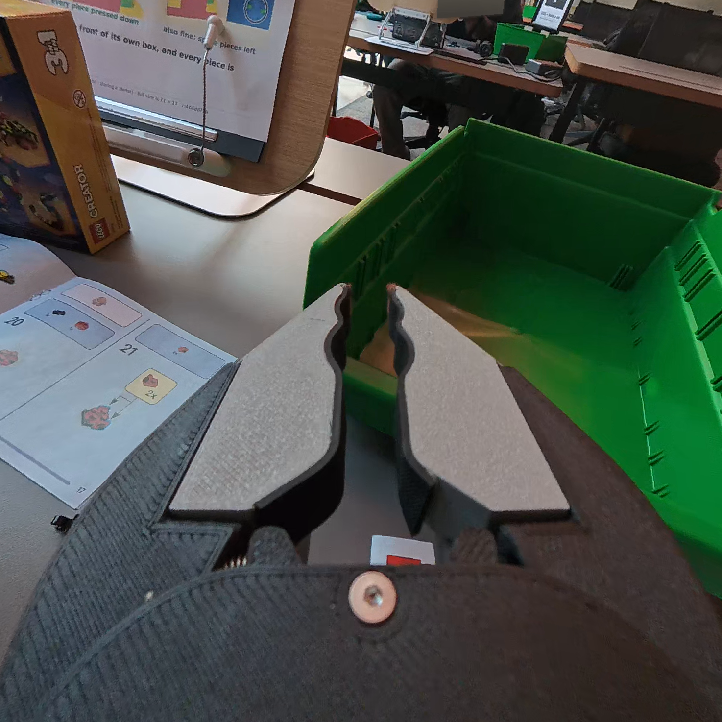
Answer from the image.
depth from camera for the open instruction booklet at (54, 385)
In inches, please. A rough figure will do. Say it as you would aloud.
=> Eight inches
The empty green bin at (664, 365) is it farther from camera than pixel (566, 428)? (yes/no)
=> Yes
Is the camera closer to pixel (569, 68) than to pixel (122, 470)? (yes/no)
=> No
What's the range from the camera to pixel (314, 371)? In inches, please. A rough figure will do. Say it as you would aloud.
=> Four inches
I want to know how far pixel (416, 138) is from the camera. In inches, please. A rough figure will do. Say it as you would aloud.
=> Eighty-nine inches
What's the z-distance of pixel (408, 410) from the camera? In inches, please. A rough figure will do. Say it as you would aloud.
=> Three inches
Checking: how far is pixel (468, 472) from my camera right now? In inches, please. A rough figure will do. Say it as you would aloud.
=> Three inches
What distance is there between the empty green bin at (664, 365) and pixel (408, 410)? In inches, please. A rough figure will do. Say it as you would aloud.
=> Ten inches
